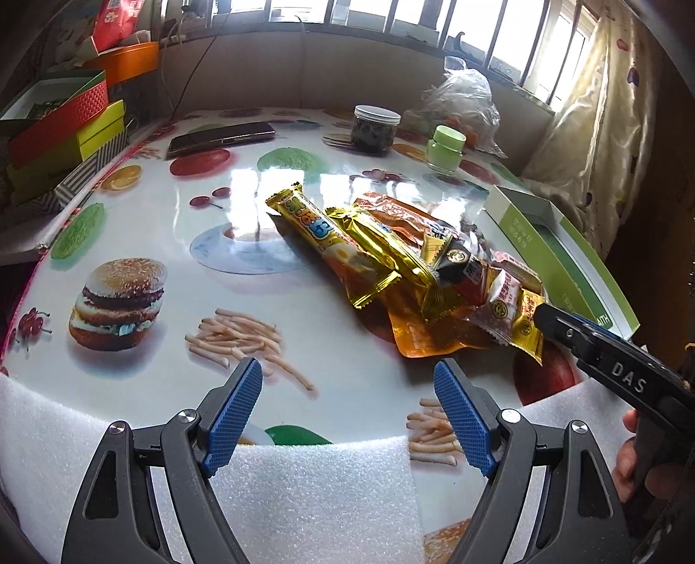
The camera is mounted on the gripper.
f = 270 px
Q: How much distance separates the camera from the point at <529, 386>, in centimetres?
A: The depth is 15.5 centimetres.
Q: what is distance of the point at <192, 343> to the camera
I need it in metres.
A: Depth: 0.140 metres.
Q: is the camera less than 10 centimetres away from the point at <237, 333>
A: Nope.
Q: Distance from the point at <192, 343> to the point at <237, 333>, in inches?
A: 1.2 inches
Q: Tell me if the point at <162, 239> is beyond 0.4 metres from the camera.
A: Nope.
